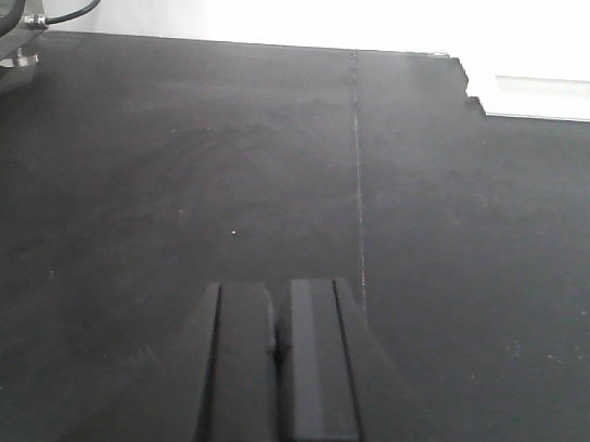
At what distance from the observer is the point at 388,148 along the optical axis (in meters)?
0.506

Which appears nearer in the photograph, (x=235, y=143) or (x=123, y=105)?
(x=235, y=143)

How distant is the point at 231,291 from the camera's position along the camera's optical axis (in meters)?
0.107

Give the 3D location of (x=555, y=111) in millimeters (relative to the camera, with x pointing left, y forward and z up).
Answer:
(-271, 563, 115)

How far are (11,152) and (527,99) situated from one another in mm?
503

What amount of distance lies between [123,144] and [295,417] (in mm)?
454

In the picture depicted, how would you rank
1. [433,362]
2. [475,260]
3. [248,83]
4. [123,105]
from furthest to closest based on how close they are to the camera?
[248,83] → [123,105] → [475,260] → [433,362]

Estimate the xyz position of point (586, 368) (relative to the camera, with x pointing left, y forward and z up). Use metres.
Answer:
(-0.159, 0.307, -0.081)

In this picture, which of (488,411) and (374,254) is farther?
(374,254)

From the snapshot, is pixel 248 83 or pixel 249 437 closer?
pixel 249 437

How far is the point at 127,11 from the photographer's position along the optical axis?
0.749m

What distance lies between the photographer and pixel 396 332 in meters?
0.320

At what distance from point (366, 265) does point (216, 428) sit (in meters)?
0.297

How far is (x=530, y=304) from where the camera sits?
13.56 inches

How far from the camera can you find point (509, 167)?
48.5cm

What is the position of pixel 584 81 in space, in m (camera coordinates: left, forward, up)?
(-0.282, 0.529, 0.137)

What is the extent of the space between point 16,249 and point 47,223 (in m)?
0.032

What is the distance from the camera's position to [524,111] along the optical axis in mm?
568

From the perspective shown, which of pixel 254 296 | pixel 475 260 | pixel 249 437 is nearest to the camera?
pixel 249 437

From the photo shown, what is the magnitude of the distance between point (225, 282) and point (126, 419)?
27.6cm

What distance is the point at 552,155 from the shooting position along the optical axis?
0.506 meters

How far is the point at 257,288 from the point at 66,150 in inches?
16.85

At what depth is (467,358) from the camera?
0.307m
